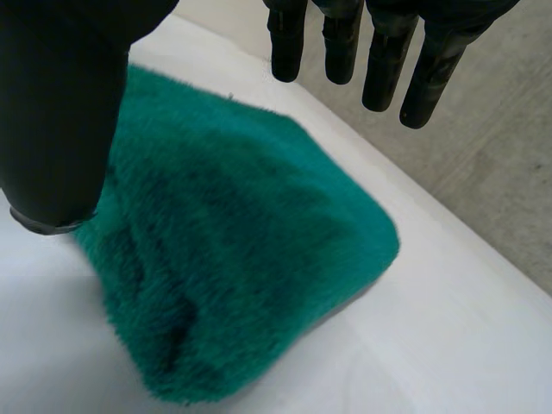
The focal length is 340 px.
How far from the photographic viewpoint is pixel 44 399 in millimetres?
107

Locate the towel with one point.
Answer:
(241, 259)

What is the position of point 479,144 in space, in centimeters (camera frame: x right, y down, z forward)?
(38.9, -11.2, 63.4)

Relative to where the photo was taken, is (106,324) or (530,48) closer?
(106,324)

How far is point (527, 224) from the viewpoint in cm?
58.7

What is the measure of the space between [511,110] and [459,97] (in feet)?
0.308

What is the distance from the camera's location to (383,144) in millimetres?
758

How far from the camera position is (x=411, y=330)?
0.796ft

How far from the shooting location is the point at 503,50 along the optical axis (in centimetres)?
60.8

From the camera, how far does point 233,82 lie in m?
0.552

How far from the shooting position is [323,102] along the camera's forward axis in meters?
0.862

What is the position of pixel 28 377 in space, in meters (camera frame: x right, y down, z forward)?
(-0.080, 0.057, 0.110)

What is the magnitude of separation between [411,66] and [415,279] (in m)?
0.560

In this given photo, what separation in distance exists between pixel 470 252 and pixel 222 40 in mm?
678

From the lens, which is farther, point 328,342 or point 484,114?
point 484,114

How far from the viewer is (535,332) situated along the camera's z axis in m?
0.374

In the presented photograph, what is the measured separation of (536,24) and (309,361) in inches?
27.88

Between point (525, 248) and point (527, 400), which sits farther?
point (525, 248)
